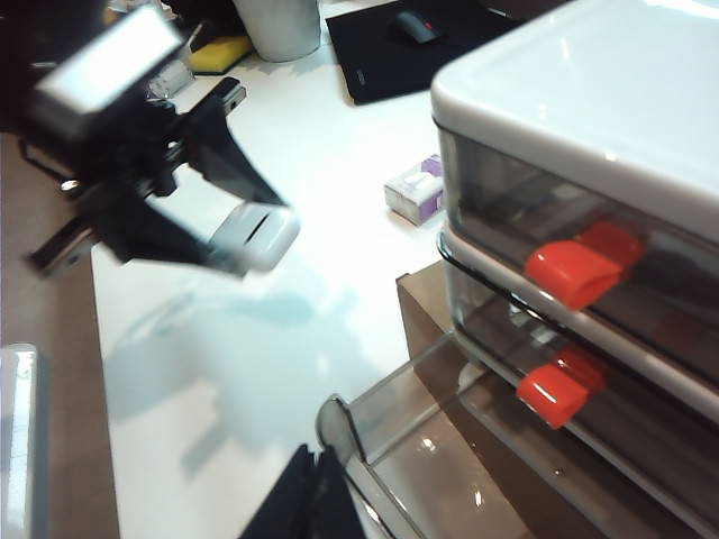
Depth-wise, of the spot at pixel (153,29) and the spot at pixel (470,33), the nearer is the spot at pixel (153,29).
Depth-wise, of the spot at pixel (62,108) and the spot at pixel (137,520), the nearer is the spot at pixel (62,108).
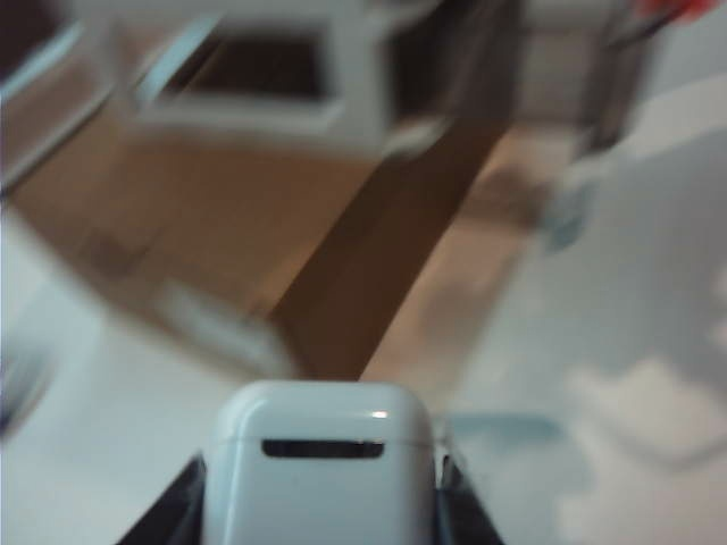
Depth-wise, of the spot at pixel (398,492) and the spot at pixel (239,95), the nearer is the spot at pixel (398,492).
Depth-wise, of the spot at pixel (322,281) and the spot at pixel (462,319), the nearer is the spot at pixel (322,281).
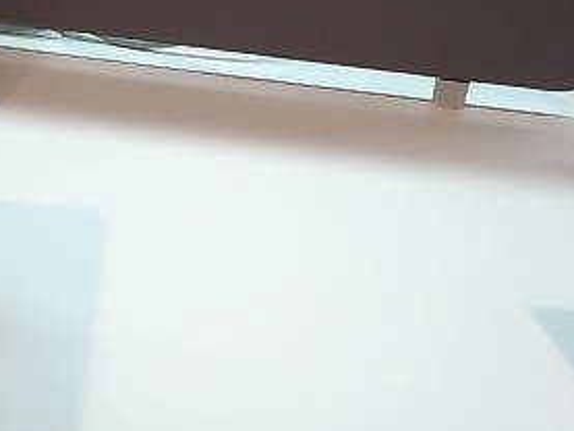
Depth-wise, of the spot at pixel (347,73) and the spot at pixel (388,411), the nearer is the spot at pixel (388,411).
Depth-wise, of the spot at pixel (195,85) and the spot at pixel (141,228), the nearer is the spot at pixel (141,228).
